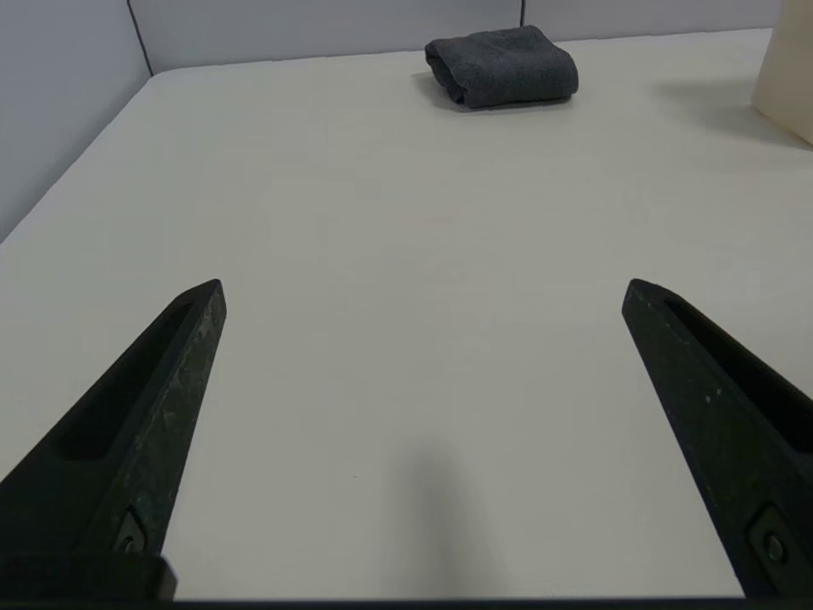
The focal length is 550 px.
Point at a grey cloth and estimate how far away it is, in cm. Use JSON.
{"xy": [502, 66], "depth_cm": 43.1}
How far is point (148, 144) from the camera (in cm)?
44.7
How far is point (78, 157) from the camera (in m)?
0.451
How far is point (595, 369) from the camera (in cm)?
23.2
